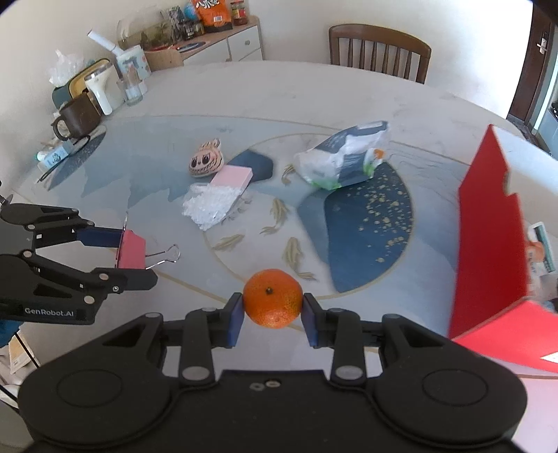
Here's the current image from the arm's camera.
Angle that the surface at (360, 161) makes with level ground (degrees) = 87
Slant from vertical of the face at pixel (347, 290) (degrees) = 90
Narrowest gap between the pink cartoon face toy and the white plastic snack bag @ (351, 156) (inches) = 3.5
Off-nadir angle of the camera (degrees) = 36
